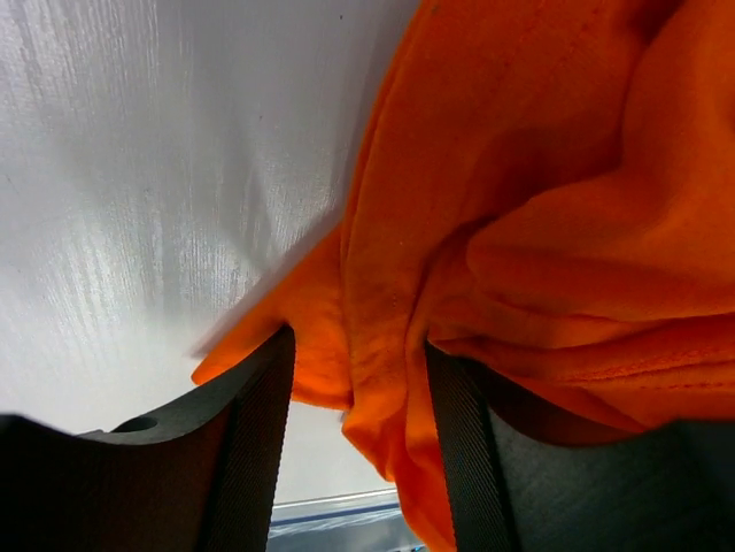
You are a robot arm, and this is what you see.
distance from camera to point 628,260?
Roughly 8.9 centimeters.
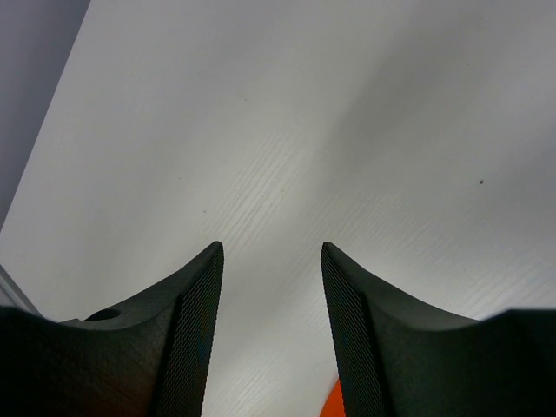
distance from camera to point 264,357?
Roughly 32.4 centimeters.
